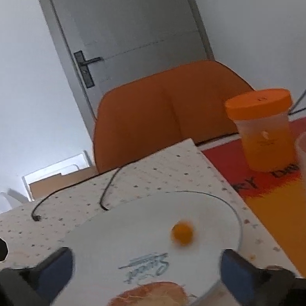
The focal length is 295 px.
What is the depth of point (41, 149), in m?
1.784
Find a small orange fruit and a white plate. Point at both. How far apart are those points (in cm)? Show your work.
Small orange fruit: pixel (182, 231), depth ≈ 30.8 cm
White plate: pixel (215, 214), depth ≈ 29.9 cm
Offset in the image plane ≈ 3.9 cm
Depth offset = 30.8 − 29.9 = 0.9 cm
Distance = √(offset in the image plane² + depth offset²) = √(3.9² + 0.9²) = 4.0 cm
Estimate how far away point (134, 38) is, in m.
1.583
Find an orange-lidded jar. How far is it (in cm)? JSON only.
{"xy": [264, 130], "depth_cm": 37.7}
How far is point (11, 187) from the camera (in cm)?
184.4
